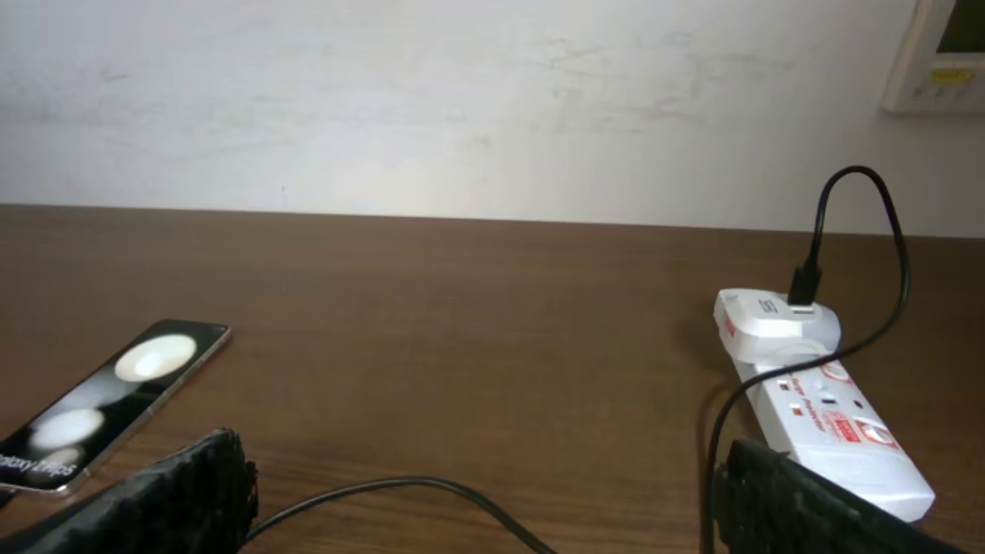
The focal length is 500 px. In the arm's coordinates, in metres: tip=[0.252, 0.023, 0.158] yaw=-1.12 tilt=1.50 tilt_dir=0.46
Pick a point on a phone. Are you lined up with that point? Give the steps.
Phone: pixel (56, 448)
Going straight down, the gripper lands: below the picture
Offset right in the picture ≈ -0.277 m
Offset up in the picture ≈ 0.150 m
Picture right, in the arm's axes = (cos(yaw), sin(yaw)) = (cos(-1.12), sin(-1.12)) = (0.436, -0.900)
Picture up, in the arm's axes = (-sin(yaw), cos(yaw)) = (0.900, 0.436)
Move = offset right × picture right + offset up × picture up = -0.277 × (0.436, -0.900) + 0.150 × (0.900, 0.436) = (0.014, 0.315) m
Goal = tip + move = (0.252, 0.023) + (0.014, 0.315) = (0.266, 0.338) m
Length of the move = √(0.014² + 0.315²) = 0.315 m
Lined up (within 0.02 m)? 0.315 ≥ 0.02, so no
